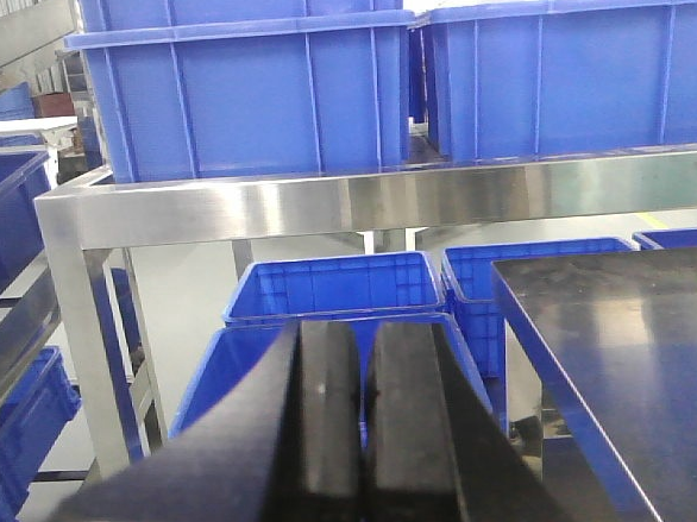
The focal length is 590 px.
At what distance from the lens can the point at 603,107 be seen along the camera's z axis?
630mm

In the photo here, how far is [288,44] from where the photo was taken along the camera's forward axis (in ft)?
1.92

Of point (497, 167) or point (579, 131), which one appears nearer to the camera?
point (497, 167)

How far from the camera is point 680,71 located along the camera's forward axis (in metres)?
0.62

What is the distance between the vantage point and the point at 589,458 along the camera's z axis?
37.3 centimetres

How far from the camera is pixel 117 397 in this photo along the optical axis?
0.66 m

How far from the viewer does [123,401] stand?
0.68m

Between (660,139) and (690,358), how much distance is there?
1.004ft

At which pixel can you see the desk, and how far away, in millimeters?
(620, 352), 439 millimeters

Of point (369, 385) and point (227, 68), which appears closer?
point (369, 385)

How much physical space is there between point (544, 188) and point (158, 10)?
1.395 feet

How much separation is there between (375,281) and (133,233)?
858 millimetres

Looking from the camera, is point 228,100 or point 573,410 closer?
point 573,410

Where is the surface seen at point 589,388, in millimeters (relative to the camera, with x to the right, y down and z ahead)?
(162, 85, 402)

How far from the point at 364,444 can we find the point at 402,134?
56.5 centimetres

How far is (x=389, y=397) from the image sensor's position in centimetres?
9.3

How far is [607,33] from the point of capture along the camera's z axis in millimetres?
602

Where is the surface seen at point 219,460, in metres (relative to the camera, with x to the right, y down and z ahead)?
(-0.015, 0.024, 0.072)
